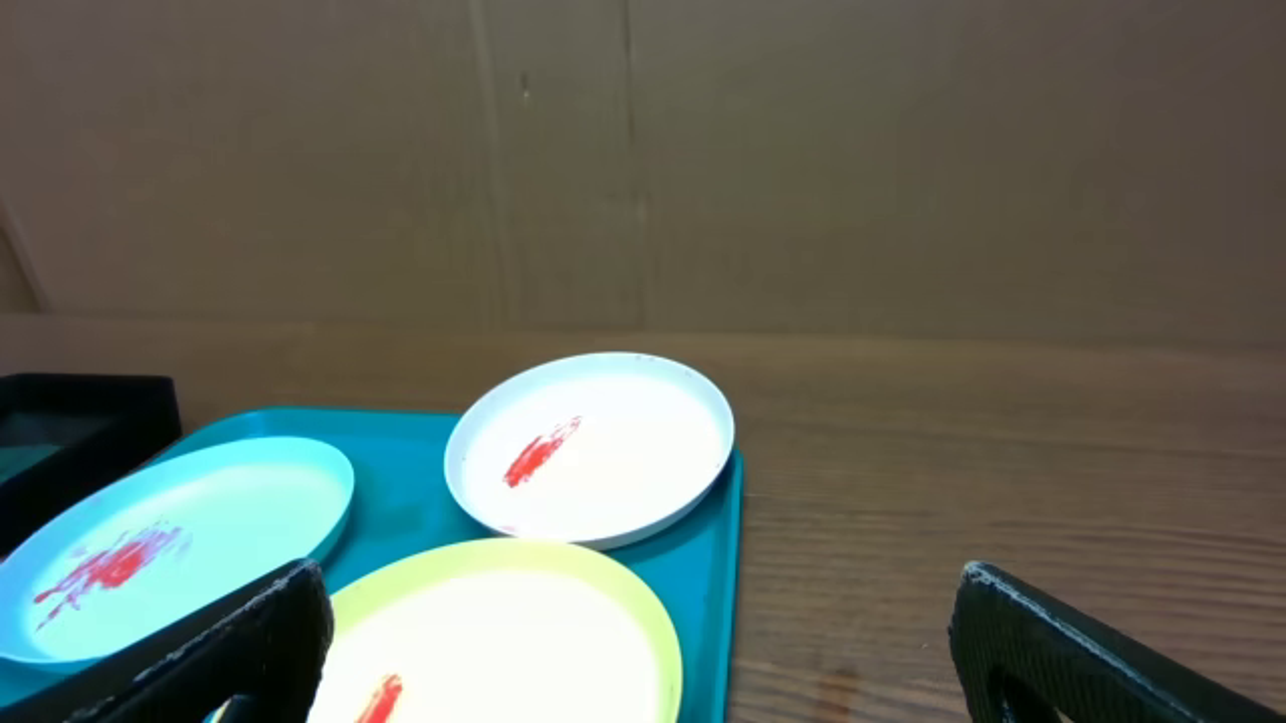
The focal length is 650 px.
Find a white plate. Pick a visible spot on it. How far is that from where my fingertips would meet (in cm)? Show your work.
Where the fingertips would meet: at (635, 598), depth ≈ 9.5 cm
White plate: at (591, 444), depth ≈ 44.2 cm
Ahead = object depth - fingertip depth = 44.2 - 9.5 = 34.7 cm
Right of the fingertips ≈ -3.0 cm
Down from the fingertips ≈ 2.3 cm
Straight-line distance = sqrt(ahead^2 + right^2 + down^2) = sqrt(34.7^2 + (-3.0)^2 + 2.3^2) = 34.9 cm
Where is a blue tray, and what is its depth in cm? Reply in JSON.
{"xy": [408, 521], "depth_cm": 40.2}
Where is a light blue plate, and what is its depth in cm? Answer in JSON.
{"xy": [234, 509], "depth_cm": 42.0}
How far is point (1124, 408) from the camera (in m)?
0.461
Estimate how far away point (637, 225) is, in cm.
62.7
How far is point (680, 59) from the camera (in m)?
0.558
